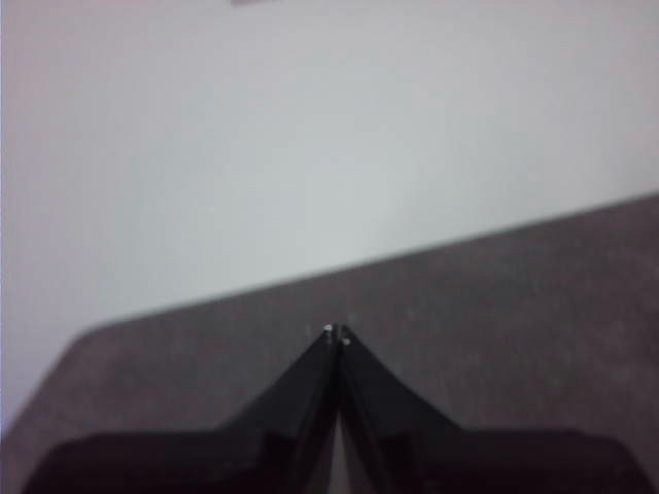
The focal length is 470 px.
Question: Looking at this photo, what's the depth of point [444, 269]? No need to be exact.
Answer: about 77 centimetres

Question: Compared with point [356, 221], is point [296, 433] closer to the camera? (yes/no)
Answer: yes

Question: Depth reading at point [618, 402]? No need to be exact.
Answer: about 43 centimetres

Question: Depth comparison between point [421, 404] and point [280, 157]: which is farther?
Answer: point [280, 157]

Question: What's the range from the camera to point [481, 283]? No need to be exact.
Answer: about 70 centimetres

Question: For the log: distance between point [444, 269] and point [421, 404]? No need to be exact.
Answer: about 70 centimetres

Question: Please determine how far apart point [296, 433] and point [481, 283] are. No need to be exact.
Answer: about 66 centimetres

